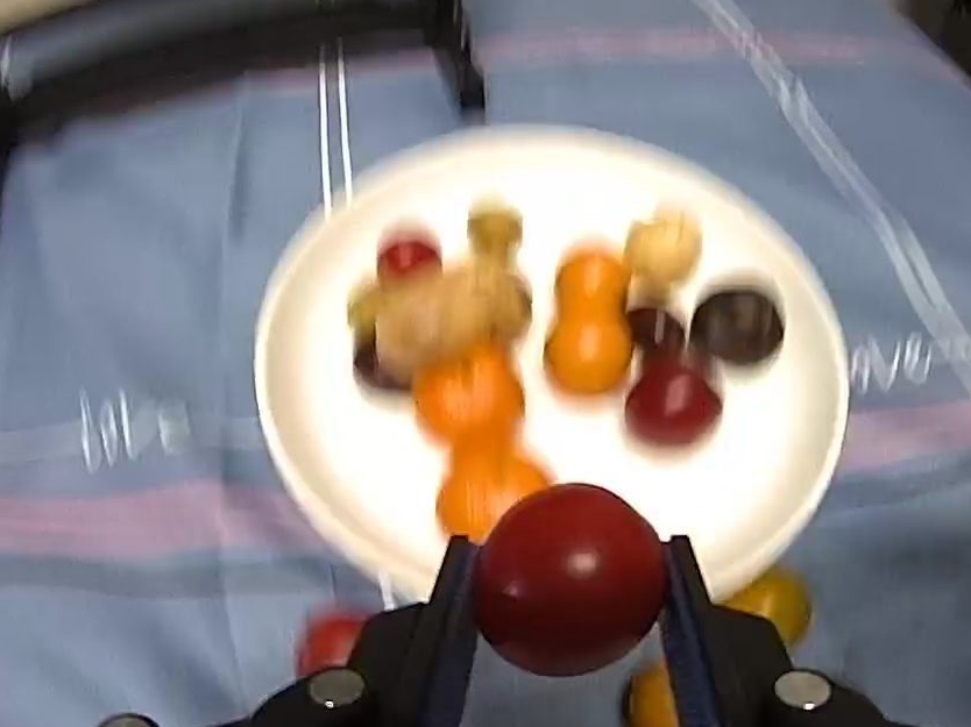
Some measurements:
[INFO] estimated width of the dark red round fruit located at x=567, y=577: 3 cm
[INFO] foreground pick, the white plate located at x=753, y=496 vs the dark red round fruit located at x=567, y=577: The dark red round fruit
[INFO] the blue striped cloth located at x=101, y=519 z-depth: 25 cm
